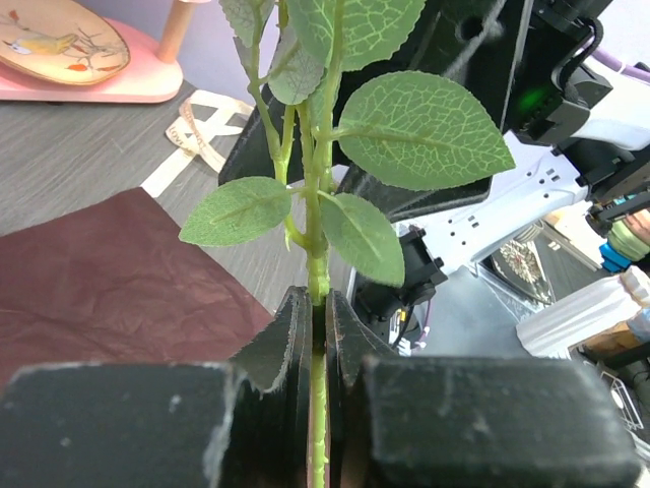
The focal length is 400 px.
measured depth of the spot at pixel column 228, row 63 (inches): 28.0
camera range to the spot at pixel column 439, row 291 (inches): 29.9
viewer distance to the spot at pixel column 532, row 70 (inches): 9.6
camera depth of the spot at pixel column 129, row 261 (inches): 17.6
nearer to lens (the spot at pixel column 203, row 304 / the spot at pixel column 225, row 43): spot at pixel column 203, row 304
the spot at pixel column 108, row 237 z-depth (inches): 17.7
